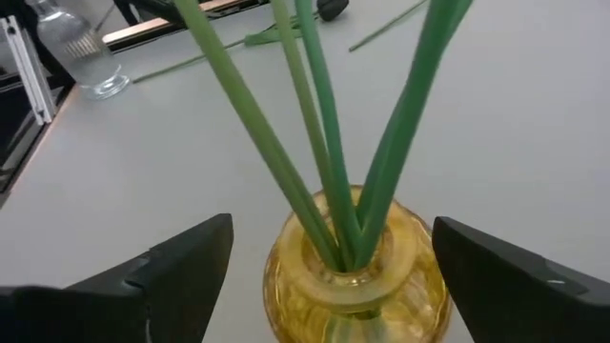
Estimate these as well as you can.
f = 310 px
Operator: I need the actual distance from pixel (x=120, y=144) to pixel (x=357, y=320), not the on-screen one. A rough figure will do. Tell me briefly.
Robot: 0.35 meters or so.
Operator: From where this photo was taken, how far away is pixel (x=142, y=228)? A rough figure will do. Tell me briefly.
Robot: Its depth is about 0.26 meters.
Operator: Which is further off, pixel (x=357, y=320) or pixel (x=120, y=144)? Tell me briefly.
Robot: Pixel (x=120, y=144), by depth.
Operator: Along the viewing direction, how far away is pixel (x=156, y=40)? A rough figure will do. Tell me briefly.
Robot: Maybe 0.50 meters.
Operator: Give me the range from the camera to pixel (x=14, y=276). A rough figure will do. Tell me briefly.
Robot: Its depth is about 0.25 meters.
